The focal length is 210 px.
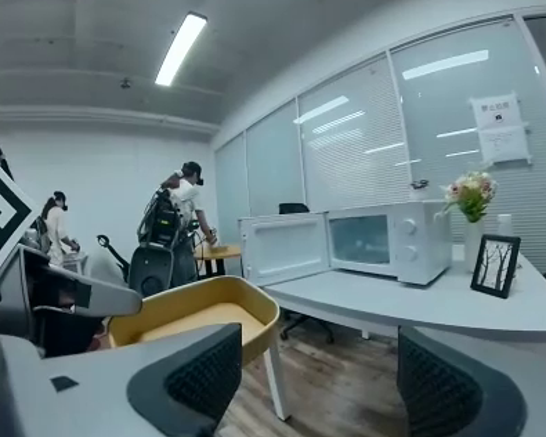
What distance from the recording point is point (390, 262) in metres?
0.595

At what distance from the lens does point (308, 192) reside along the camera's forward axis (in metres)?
2.121

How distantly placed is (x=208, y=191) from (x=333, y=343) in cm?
322.5

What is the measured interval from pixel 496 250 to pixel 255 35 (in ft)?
11.555

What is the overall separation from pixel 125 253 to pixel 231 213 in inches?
69.84

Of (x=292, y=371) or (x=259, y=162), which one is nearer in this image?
(x=292, y=371)

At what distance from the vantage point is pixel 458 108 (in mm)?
998

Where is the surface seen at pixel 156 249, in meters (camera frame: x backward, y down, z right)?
(-1.491, 0.222, -0.864)

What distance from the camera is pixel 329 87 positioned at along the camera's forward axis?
185.3cm

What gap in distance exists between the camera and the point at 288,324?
71.85 inches

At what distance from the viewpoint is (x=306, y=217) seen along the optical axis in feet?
2.665

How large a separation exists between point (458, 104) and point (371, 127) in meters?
0.708

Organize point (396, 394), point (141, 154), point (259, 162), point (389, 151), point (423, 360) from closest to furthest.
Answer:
point (423, 360)
point (396, 394)
point (389, 151)
point (259, 162)
point (141, 154)

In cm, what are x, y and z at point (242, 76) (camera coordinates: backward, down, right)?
(-304.8, -226.2, -55.7)

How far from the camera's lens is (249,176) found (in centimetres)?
297.5

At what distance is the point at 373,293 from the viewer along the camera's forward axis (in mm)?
518

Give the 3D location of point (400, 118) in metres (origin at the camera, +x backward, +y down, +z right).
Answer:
(-1.344, -0.801, 0.959)

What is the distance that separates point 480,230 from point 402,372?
730 mm

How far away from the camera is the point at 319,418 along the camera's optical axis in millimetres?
760

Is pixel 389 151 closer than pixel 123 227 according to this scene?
Yes

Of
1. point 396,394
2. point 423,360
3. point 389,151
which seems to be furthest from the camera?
point 389,151

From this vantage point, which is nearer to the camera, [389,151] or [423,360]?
[423,360]

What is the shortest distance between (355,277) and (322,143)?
5.221ft
